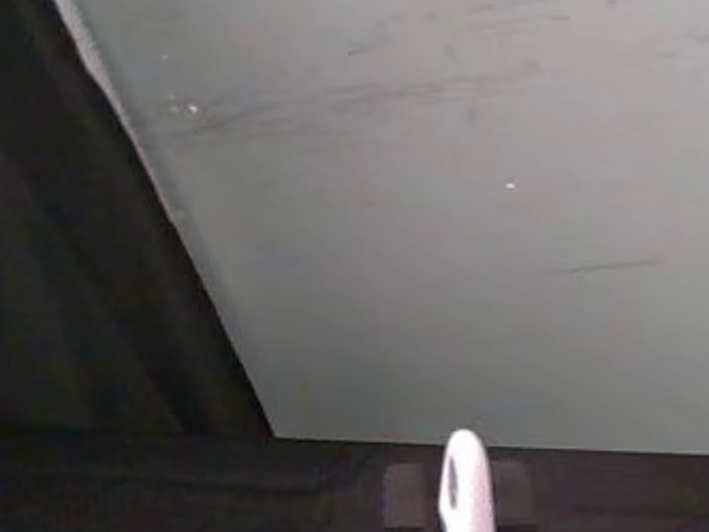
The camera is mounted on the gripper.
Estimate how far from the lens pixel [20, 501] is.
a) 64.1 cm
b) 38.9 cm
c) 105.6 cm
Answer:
a)
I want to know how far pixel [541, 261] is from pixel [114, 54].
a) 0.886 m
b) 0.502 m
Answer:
b)
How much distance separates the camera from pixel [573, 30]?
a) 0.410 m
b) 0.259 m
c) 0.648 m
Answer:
c)
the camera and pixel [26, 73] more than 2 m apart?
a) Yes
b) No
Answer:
b)
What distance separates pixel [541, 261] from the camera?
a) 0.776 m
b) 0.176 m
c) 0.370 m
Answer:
a)
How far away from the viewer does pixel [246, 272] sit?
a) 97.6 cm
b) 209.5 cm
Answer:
a)
